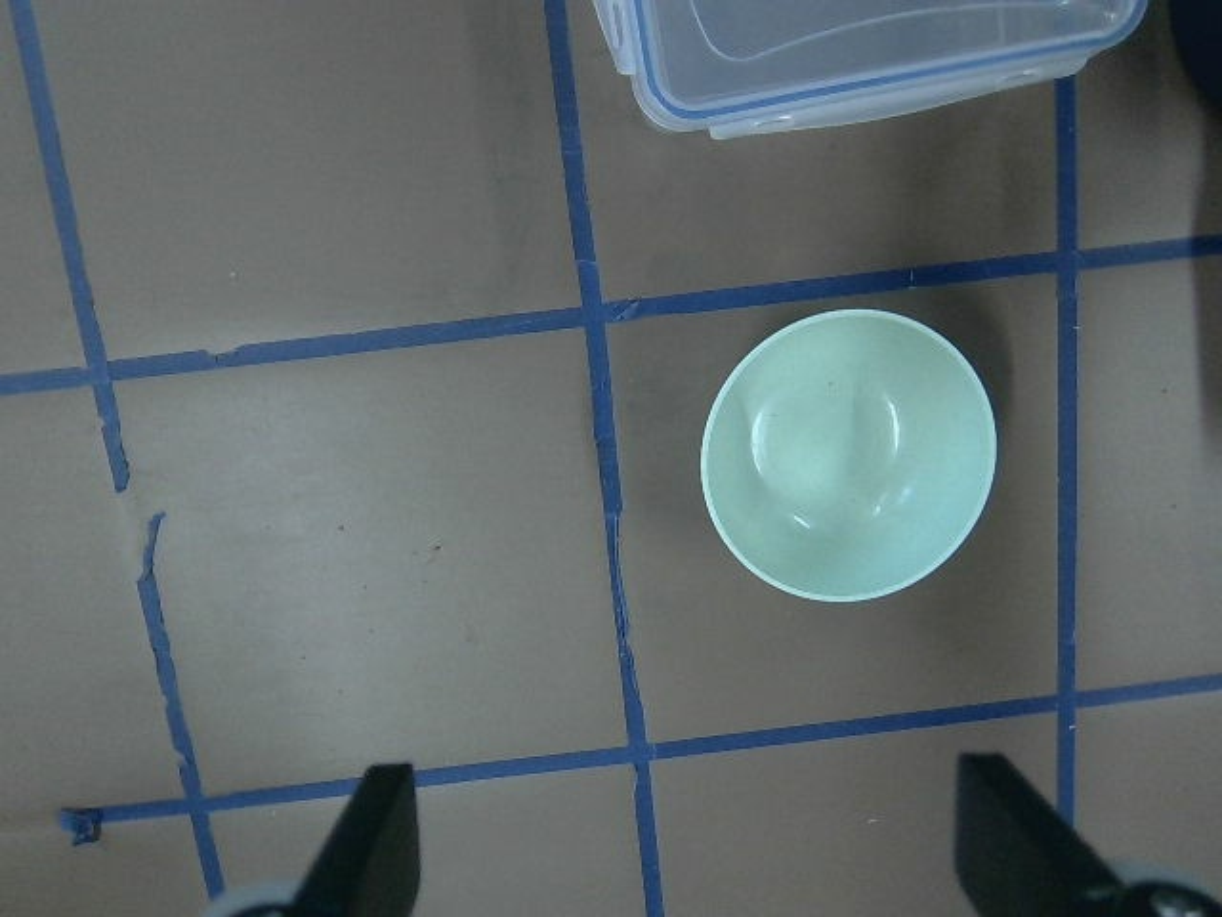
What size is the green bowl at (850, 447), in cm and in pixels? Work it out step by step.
Actual span ~ 13.4 cm
Edges: (701, 455), (995, 455)
Span in pixels = 995 - 701 = 294 px
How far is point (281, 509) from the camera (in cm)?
45.4
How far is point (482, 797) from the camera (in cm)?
49.0
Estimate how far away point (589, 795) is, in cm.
49.2
